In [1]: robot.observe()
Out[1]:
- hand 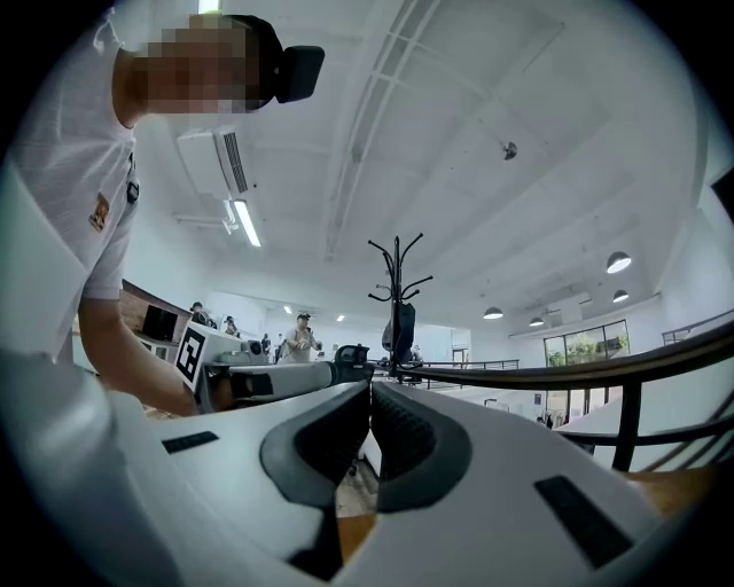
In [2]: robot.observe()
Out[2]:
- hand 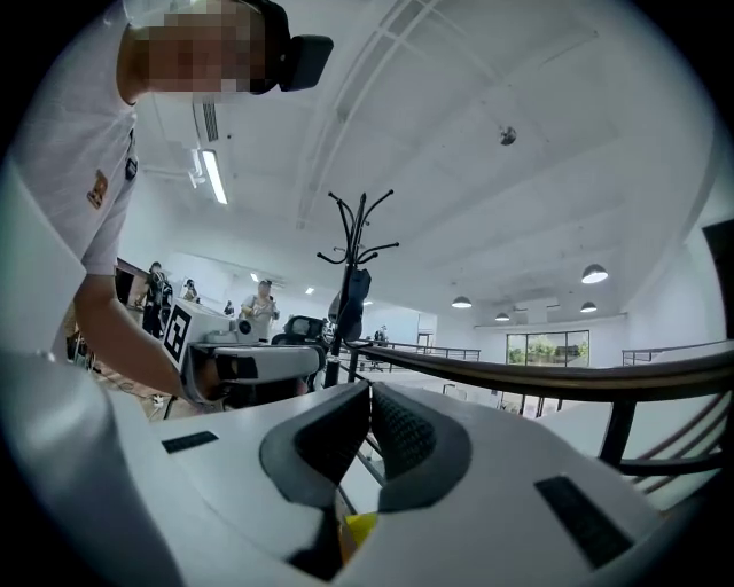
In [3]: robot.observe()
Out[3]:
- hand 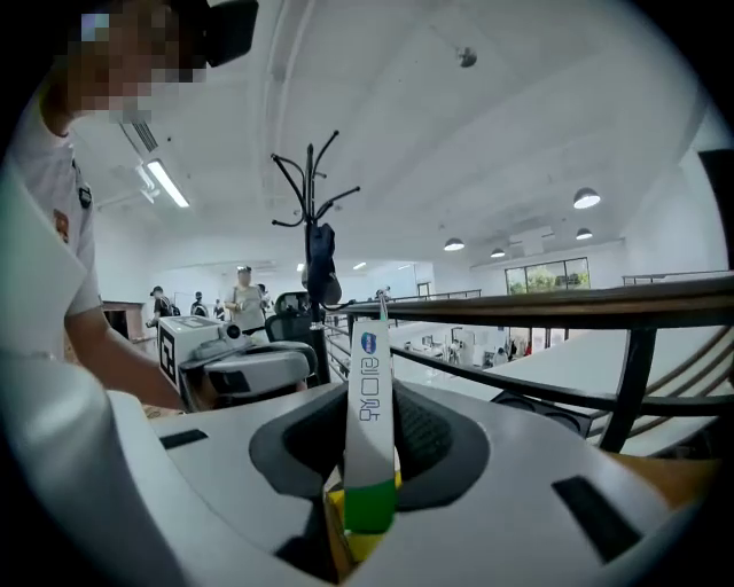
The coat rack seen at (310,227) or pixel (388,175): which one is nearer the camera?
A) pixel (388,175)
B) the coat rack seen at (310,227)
B) the coat rack seen at (310,227)

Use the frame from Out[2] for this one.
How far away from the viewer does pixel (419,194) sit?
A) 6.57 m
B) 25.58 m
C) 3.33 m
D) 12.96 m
C) 3.33 m

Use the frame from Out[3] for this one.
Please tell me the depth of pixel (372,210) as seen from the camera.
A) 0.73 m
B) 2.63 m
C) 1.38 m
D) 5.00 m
D) 5.00 m

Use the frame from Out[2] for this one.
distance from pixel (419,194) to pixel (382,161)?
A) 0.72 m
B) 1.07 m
B) 1.07 m

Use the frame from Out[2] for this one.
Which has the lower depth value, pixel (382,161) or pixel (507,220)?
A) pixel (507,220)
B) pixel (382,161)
B) pixel (382,161)

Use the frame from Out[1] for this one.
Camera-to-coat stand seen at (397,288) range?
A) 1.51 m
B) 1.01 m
B) 1.01 m

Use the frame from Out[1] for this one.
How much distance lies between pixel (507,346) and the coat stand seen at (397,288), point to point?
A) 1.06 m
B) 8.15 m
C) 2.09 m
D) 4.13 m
B) 8.15 m

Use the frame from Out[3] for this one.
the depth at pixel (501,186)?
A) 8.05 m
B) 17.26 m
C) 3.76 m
C) 3.76 m

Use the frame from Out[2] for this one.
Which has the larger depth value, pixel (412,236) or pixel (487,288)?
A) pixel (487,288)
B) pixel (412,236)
A) pixel (487,288)

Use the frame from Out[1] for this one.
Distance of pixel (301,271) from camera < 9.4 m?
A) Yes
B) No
A) Yes

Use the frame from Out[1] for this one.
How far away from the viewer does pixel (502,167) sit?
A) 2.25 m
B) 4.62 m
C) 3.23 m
A) 2.25 m

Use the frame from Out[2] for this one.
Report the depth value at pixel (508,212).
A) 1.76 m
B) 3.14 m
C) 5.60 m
B) 3.14 m

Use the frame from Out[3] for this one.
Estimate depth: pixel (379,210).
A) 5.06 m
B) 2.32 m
A) 5.06 m

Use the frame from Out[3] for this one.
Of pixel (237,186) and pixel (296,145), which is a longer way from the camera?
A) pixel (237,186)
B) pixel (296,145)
A) pixel (237,186)

